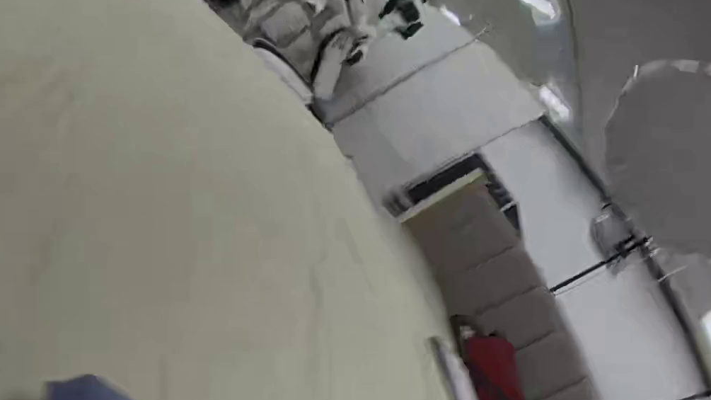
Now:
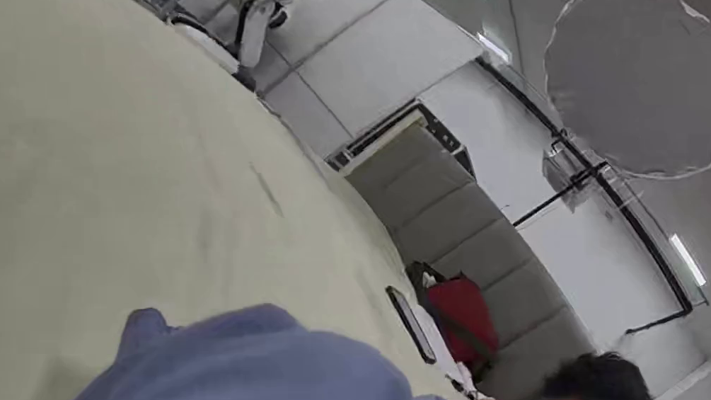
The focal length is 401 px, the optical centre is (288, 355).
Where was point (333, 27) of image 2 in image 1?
[405, 69]
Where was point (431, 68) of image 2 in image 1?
[496, 122]
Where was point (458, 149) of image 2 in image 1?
[510, 204]
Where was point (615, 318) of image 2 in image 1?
[639, 392]
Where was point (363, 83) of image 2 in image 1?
[428, 129]
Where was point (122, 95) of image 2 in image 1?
[249, 140]
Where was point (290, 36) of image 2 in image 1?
[363, 72]
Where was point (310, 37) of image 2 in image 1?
[382, 75]
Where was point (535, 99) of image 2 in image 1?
[590, 161]
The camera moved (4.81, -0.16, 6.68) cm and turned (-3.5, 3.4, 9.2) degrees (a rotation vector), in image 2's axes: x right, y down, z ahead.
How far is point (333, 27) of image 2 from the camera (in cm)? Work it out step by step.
In image 1: (405, 69)
Lens distortion: too large to triangulate
Estimated depth ≈ 265.4 cm
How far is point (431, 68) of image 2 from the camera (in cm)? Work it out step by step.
In image 1: (496, 122)
Lens distortion: too large to triangulate
Estimated depth ≈ 229.7 cm
